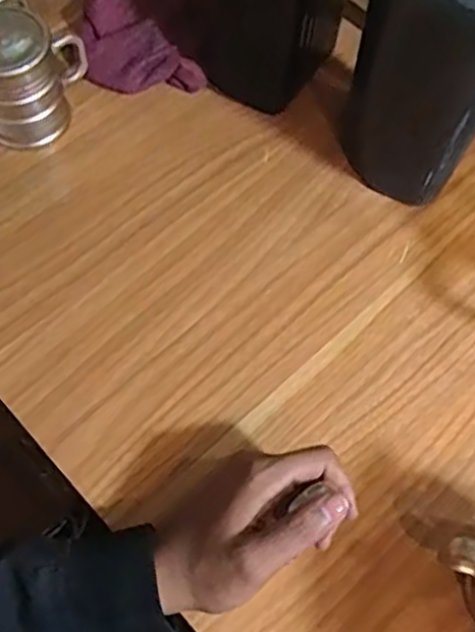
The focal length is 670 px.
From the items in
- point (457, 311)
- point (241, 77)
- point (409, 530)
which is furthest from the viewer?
point (241, 77)

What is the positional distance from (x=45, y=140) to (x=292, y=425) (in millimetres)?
331

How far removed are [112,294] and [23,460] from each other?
47.2 centimetres

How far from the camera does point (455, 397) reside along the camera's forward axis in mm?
508

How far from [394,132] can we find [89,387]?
0.314 metres

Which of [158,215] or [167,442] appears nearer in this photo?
[167,442]

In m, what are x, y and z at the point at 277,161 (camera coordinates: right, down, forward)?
(0.035, -0.136, 0.599)

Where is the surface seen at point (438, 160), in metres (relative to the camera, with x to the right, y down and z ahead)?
(0.159, -0.123, 0.542)

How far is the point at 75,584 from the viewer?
0.385 meters

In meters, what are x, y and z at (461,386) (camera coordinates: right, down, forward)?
(0.169, 0.054, 0.512)

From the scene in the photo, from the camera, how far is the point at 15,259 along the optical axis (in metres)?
0.539

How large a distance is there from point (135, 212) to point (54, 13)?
236 mm

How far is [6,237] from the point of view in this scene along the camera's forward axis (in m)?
0.548

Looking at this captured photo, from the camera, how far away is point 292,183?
1.932ft

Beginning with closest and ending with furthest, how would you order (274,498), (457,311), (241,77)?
(274,498) → (457,311) → (241,77)

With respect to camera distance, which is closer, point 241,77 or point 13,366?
point 13,366

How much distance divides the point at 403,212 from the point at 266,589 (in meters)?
0.328

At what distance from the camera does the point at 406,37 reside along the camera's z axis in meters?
0.468

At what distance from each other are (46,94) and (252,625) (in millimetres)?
436

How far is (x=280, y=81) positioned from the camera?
57.9 centimetres

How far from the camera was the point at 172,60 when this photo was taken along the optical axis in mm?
617

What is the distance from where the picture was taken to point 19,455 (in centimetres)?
90.5

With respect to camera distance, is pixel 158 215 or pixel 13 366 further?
pixel 158 215
